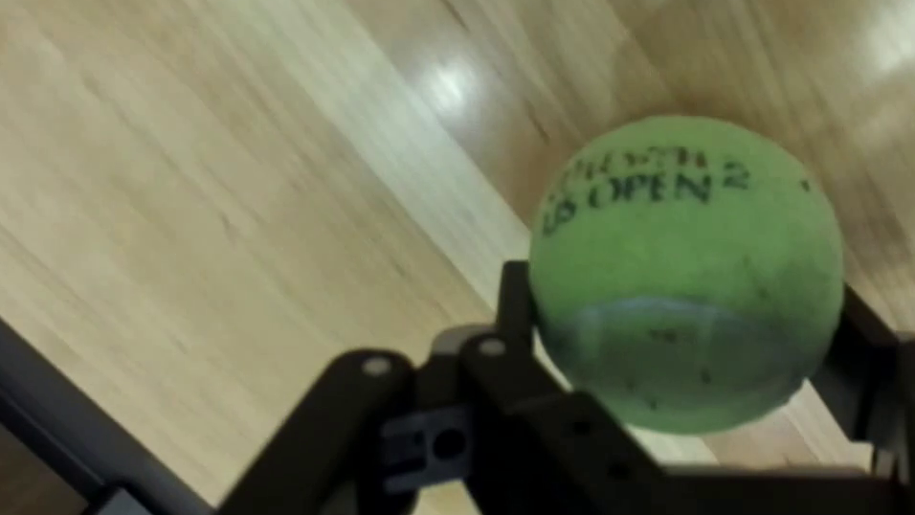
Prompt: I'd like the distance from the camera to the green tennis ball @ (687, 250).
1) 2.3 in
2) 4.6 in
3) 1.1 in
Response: 2

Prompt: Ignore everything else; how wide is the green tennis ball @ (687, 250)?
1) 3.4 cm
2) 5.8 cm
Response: 2

